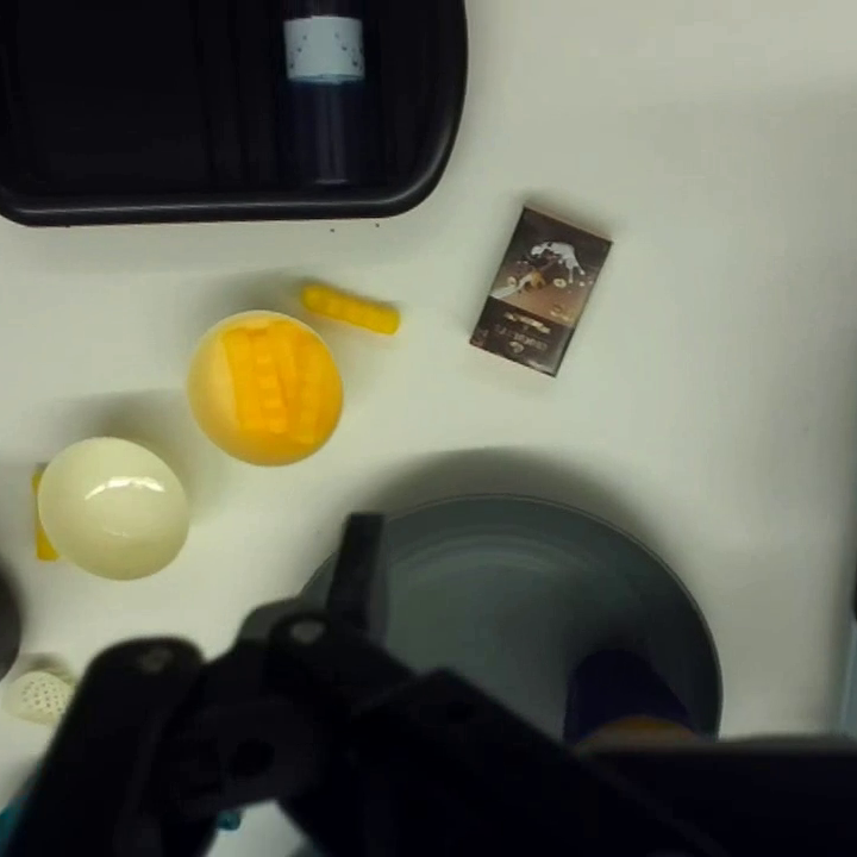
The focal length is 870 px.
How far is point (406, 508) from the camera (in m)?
0.461
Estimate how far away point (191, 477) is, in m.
0.496
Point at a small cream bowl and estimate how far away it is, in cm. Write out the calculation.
Location: (210, 399)
Edges: (187, 389), (342, 389)
Span in the image = 342 − 187 = 155 px
Physical span ≈ 7.8 cm
Distance from the camera = focal length × physical span ÷ span in the image = 870 × 7.8 ÷ 155 = 43.8 cm
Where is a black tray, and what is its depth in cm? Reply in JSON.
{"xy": [162, 204], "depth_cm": 42.8}
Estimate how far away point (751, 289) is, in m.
0.454
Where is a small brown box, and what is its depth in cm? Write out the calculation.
Location: (543, 292)
Edges: (512, 361), (568, 223)
Span in the image = √((568 − 512)² + (361 − 223)²) = 149 px
Physical span ≈ 7.4 cm
Distance from the camera = focal length × physical span ÷ span in the image = 870 × 7.4 ÷ 149 = 43.2 cm
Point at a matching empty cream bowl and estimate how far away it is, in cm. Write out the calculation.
Location: (114, 525)
Edges: (40, 472), (183, 543)
Span in the image = √((183 − 40)² + (543 − 472)²) = 160 px
Physical span ≈ 8.3 cm
Distance from the camera = focal length × physical span ÷ span in the image = 870 × 8.3 ÷ 160 = 45.1 cm
